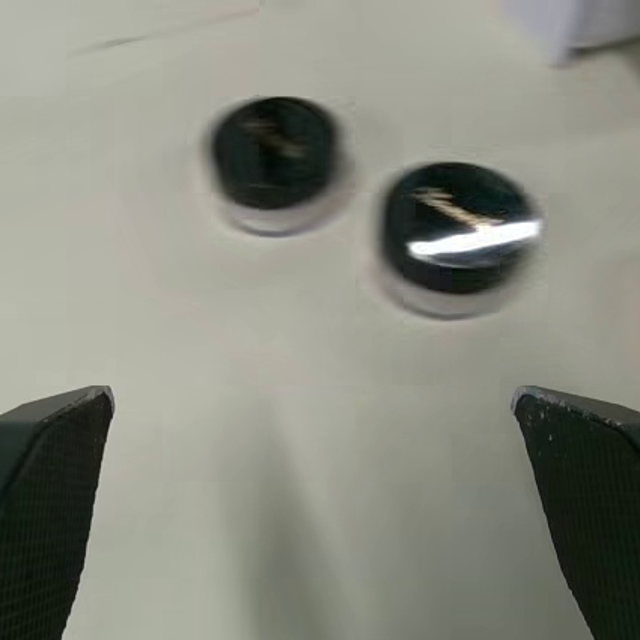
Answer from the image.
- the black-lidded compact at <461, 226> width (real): 1.9 inches
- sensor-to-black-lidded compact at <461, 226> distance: 7.4 inches
